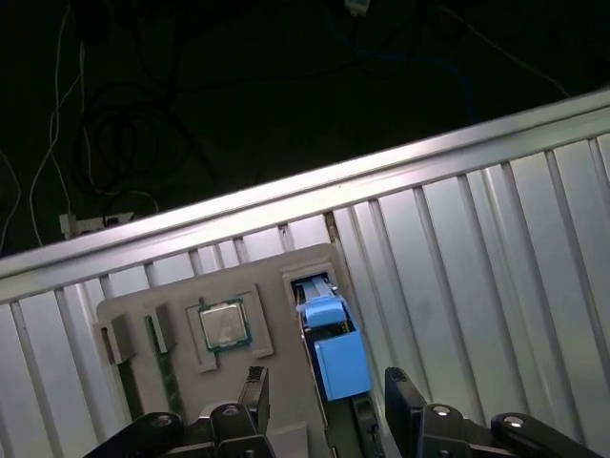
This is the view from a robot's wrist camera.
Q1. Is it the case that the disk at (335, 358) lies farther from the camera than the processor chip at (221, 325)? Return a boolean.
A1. false

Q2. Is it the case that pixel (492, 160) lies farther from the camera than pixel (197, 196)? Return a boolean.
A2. false

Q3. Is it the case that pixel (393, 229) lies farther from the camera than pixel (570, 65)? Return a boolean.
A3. false

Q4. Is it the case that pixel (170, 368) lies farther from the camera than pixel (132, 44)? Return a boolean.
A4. false

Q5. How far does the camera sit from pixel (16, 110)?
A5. 116.0 cm

